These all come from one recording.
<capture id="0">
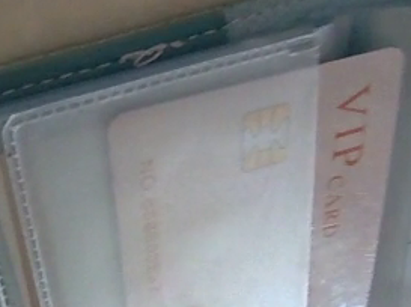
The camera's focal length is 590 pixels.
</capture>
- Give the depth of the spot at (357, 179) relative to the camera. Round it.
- The spot at (357, 179) sits about 5 in away.
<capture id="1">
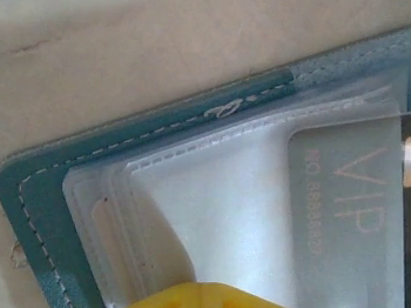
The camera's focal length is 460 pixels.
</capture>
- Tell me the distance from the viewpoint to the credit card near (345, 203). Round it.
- I'd say 4 in.
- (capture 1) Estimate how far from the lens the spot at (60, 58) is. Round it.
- I'd say 3 in.
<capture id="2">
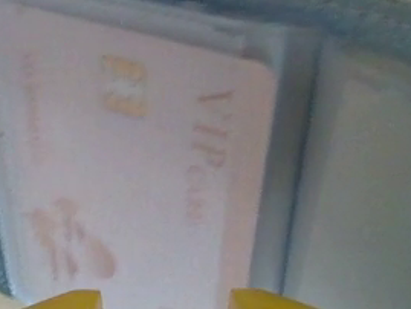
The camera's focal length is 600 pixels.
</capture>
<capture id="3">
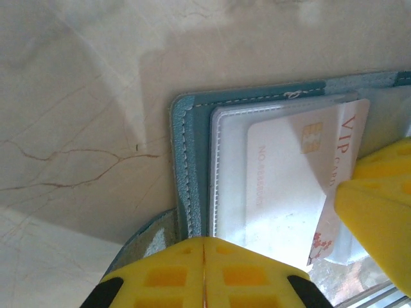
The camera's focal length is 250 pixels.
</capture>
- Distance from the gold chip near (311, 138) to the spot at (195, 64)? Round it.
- I get 2 in.
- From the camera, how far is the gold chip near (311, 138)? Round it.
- Roughly 4 in.
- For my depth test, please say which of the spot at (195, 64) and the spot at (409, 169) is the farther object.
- I think the spot at (409, 169).
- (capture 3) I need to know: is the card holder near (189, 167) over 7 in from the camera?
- No.
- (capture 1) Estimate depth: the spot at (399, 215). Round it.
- Roughly 4 in from the viewpoint.
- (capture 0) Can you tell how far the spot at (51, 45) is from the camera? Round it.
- The camera is 3 in from the spot at (51, 45).
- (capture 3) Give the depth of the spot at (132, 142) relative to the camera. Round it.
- About 3 in.
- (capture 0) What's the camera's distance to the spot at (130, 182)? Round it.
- It's roughly 4 in from the lens.
